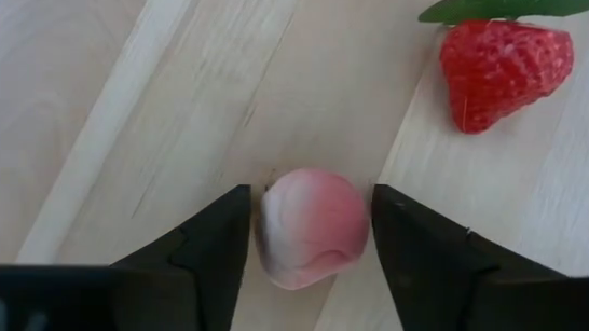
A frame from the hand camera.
<question>Which one, the strawberry at <503, 51> or the pink round fruit at <312, 225>, is not the leftmost of the two?</question>
<answer>The strawberry.</answer>
<question>Scanning the photo from the right edge inward, does the strawberry at <503, 51> show up later than the pink round fruit at <312, 225>?</question>
<answer>No.</answer>
